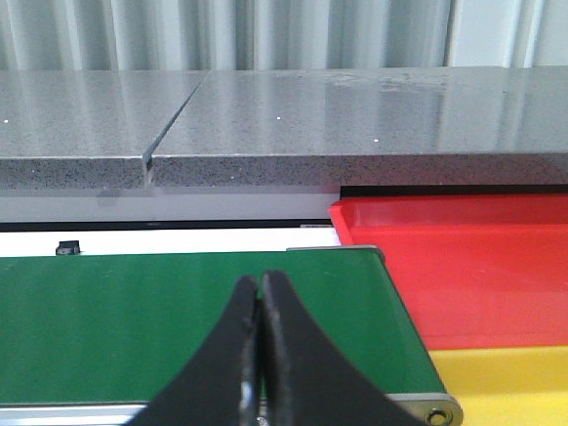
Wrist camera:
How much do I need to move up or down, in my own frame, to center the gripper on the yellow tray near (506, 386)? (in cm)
down 17.3
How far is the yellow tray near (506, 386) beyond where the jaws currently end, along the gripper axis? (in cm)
15.5
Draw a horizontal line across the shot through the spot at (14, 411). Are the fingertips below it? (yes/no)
no
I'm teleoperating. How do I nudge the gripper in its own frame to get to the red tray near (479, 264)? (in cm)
right 22.0, down 17.6 and forward 32.0
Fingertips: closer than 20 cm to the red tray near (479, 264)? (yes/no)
no
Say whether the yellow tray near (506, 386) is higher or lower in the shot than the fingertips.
lower
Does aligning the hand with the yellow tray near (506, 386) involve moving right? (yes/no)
yes
